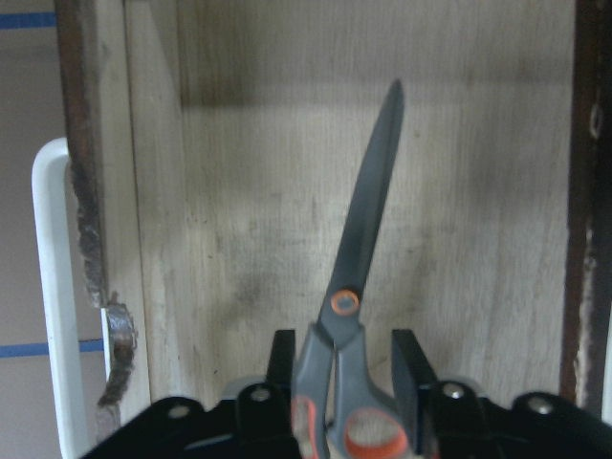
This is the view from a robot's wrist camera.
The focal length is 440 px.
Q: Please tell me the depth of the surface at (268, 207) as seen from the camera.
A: ~0.227 metres
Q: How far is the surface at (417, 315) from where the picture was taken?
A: ~0.238 metres
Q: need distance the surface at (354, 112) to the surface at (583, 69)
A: ~0.101 metres
